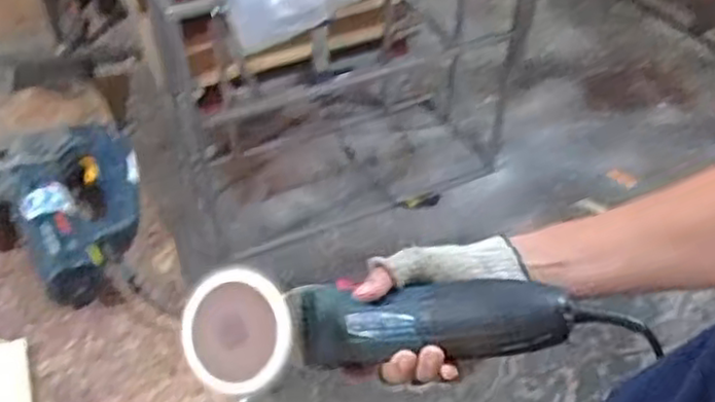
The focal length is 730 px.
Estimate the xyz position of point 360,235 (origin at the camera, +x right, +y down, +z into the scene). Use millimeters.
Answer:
(7, 84, 1735)

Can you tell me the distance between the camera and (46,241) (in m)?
0.733

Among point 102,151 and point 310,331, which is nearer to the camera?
point 310,331

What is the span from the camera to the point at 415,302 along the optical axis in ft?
1.745

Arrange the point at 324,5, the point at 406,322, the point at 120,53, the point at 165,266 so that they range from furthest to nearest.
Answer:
the point at 120,53 → the point at 324,5 → the point at 165,266 → the point at 406,322

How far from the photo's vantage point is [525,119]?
1.951 meters

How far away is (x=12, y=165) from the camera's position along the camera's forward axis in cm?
80.0

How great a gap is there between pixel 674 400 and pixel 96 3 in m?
2.129

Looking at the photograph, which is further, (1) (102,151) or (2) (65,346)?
(1) (102,151)

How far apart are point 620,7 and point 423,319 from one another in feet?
6.437

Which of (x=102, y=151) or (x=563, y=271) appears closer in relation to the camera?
(x=563, y=271)

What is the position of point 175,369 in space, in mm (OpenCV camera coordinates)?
(-176, 163, 696)

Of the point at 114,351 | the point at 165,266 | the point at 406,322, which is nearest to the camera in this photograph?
the point at 406,322

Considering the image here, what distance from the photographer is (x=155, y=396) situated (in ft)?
2.277

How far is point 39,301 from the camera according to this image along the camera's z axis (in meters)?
0.763

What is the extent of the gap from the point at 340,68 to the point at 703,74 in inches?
40.54

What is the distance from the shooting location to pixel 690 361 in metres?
0.386

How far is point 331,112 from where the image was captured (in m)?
1.980

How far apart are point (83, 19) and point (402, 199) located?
1158 millimetres

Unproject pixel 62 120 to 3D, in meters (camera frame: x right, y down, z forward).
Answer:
(-0.384, -0.104, 0.939)

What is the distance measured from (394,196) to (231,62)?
0.551m

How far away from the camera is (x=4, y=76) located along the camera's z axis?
84.67 inches

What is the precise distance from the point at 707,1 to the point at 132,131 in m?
1.694
